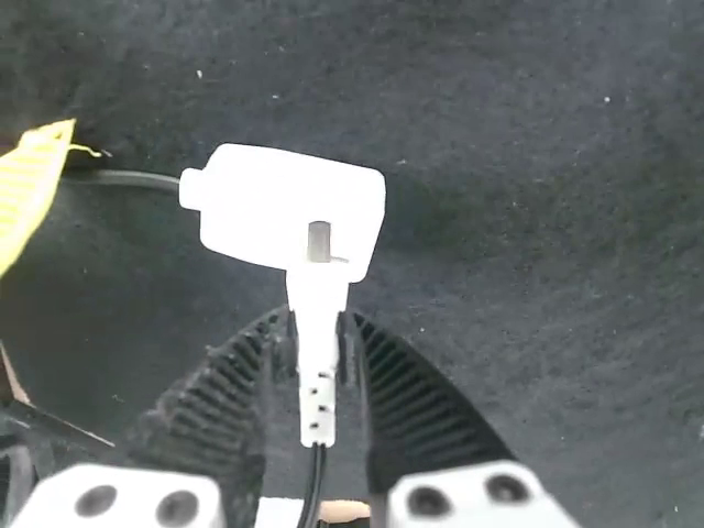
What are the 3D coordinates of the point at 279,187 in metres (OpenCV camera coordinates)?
(-0.018, -0.019, 0.135)

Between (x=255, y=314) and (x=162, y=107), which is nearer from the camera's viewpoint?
(x=162, y=107)

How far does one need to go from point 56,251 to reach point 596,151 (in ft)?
0.564

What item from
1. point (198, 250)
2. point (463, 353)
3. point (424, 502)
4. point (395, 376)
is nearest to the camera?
point (424, 502)

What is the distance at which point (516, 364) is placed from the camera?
0.618 feet

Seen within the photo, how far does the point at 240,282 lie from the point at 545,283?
0.335ft

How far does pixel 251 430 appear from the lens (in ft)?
0.299

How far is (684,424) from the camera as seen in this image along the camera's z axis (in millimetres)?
203

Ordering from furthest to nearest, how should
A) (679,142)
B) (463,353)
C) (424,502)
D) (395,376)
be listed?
(463,353)
(679,142)
(395,376)
(424,502)

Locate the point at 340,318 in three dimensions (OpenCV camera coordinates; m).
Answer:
(-0.001, 0.016, 0.130)

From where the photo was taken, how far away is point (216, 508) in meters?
0.074

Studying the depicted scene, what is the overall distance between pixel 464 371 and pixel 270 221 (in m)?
0.101

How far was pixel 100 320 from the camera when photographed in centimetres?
18.9

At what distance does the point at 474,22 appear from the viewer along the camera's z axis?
11.9cm

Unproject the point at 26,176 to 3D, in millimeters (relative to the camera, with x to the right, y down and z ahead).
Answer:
(-78, -20, 122)

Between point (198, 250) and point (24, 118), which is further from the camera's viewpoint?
point (198, 250)

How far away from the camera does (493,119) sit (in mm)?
133

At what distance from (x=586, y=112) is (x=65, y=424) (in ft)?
0.807

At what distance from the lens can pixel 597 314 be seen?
0.171 metres

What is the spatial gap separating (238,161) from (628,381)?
6.45 inches

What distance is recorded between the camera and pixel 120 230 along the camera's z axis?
0.163 meters

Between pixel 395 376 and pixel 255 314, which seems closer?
pixel 395 376

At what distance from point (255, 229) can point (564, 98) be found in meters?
0.088
